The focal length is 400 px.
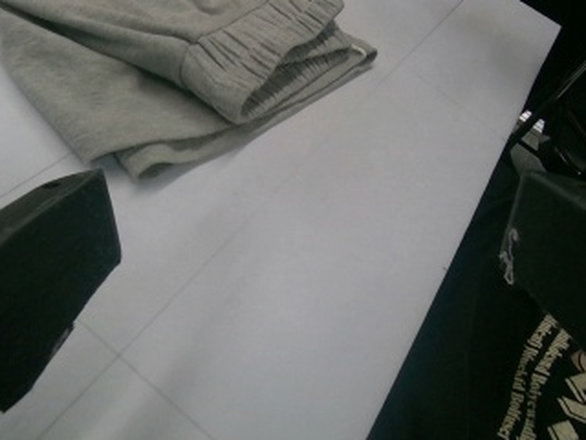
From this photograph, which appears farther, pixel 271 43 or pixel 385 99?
pixel 385 99

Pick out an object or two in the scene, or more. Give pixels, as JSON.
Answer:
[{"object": "dark printed shirt", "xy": [568, 385]}]

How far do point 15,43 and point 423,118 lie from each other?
0.881 feet

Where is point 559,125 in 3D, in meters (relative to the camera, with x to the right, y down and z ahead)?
(0.555, -0.197, 0.841)

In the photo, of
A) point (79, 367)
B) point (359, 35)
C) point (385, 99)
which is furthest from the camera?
point (359, 35)

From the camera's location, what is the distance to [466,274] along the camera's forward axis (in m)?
0.245

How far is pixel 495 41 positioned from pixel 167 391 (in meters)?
0.432

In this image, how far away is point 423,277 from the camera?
0.768 ft

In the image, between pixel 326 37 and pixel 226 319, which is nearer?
pixel 226 319

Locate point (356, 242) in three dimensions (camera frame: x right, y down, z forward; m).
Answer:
(0.036, 0.013, 0.231)

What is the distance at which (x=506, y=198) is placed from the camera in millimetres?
297

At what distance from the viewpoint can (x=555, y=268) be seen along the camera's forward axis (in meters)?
0.076

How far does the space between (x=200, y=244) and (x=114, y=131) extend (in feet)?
0.233

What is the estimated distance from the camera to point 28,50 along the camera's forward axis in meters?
0.204

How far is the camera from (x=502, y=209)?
290mm

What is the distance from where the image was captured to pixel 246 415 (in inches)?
6.63

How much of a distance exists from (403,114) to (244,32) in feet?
0.438

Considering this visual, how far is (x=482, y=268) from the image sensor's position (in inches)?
9.84
